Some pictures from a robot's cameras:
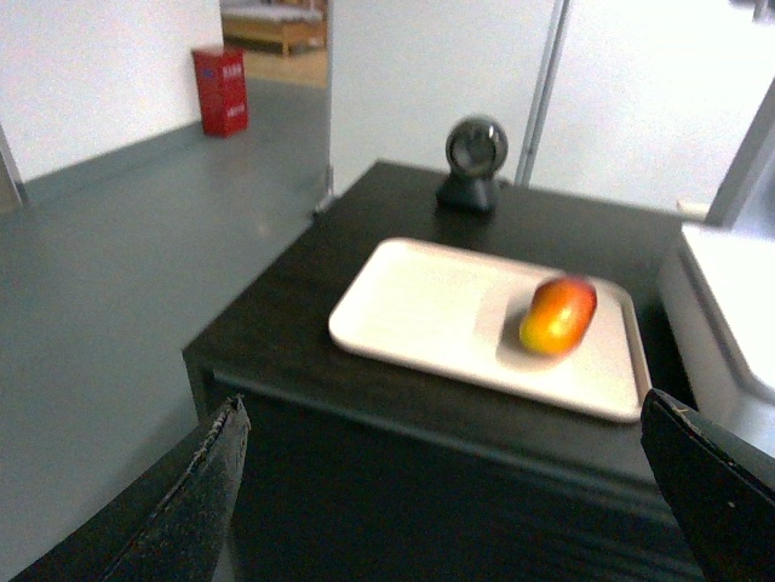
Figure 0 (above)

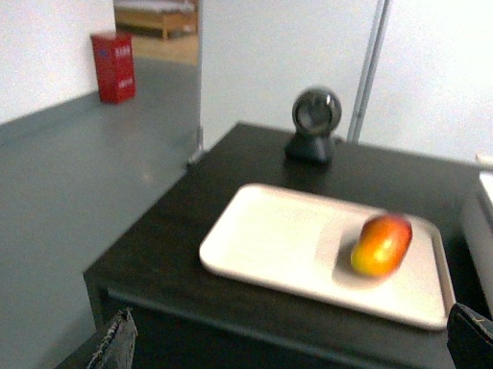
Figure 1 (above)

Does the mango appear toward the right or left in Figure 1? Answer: right
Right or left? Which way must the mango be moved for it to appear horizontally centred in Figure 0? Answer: left
